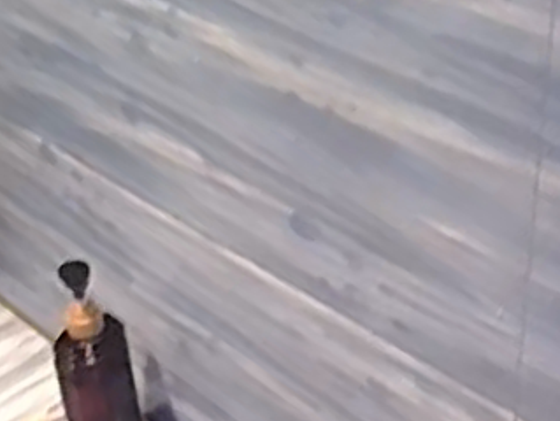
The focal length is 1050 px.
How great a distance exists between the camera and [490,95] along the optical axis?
1.874 feet

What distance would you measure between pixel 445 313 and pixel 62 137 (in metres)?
0.456

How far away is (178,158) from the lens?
2.754ft

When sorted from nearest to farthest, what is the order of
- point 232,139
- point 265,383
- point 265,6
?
1. point 265,6
2. point 232,139
3. point 265,383

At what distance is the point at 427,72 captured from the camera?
599 mm

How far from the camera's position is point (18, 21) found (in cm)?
98.2

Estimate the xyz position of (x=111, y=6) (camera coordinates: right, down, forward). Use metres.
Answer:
(-0.127, -0.154, 0.822)

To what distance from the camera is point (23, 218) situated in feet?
3.700

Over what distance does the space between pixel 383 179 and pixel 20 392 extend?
2.065 ft

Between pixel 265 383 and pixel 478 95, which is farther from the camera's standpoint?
pixel 265 383

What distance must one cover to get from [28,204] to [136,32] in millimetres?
333

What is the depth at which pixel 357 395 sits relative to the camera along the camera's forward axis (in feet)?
2.585

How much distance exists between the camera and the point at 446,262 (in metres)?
0.652

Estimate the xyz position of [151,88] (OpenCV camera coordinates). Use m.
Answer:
(-0.099, -0.094, 0.838)

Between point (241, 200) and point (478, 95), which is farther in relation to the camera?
point (241, 200)

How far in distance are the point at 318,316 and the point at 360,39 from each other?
23.6 centimetres

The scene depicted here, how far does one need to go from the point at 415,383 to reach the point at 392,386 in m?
0.026

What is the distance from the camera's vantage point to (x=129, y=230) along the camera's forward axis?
97.3 cm

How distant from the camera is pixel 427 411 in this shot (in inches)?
28.85

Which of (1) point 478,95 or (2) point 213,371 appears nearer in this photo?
(1) point 478,95

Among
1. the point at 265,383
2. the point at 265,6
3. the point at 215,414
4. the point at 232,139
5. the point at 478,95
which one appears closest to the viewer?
the point at 478,95

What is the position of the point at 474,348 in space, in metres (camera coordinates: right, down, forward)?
(0.125, 0.089, 0.665)

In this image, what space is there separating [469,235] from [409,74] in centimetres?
10.3
